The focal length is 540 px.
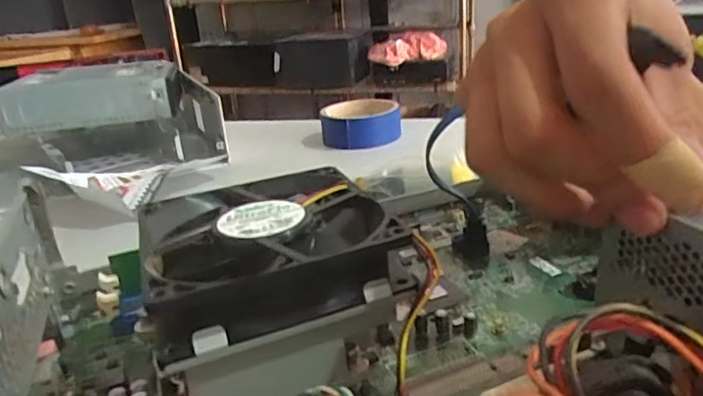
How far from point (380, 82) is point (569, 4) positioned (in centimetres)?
218.2

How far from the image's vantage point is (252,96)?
8.404 feet

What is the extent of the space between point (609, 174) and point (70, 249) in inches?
16.25

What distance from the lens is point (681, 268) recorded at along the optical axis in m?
0.165

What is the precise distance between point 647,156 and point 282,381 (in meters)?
0.140

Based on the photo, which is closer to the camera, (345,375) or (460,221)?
(345,375)

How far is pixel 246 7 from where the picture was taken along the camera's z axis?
265.7 centimetres

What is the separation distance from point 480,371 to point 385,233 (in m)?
0.079

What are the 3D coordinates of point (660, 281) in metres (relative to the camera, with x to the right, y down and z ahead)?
(0.102, 0.028, 0.174)

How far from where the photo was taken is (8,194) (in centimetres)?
61.5

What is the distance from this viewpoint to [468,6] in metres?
2.381

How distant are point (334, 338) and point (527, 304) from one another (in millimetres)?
118

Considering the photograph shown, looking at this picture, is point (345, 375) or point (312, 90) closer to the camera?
point (345, 375)

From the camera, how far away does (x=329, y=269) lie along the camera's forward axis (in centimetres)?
18.4

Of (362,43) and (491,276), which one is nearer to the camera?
(491,276)

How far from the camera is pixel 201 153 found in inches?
26.47

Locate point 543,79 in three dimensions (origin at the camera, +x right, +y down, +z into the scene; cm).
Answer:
(5.9, -3.6, 16.2)

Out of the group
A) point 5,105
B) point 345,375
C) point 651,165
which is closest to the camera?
point 651,165

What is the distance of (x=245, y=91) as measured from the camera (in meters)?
2.515

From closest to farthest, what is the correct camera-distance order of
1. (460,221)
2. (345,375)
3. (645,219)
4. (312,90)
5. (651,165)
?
(651,165) → (645,219) → (345,375) → (460,221) → (312,90)

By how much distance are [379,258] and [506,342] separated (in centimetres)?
8.9

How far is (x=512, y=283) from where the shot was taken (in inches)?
11.25

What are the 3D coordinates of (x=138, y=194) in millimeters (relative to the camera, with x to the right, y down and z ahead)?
(-172, -3, 450)
